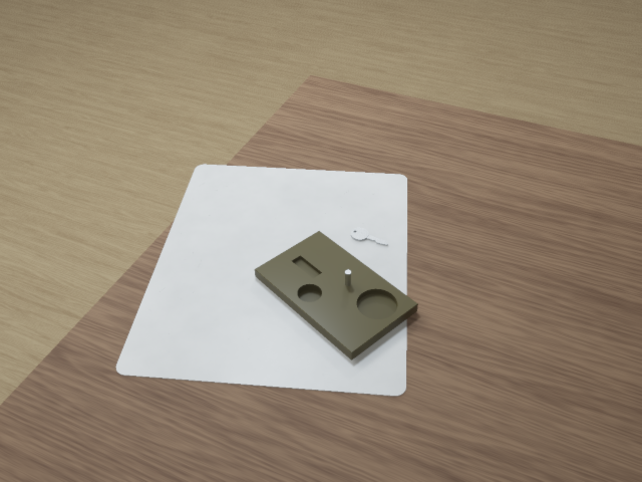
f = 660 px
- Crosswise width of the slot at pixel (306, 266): 14 millimeters
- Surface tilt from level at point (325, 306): 0°
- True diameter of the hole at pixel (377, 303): 46 millimeters
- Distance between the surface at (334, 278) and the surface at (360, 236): 90 millimeters
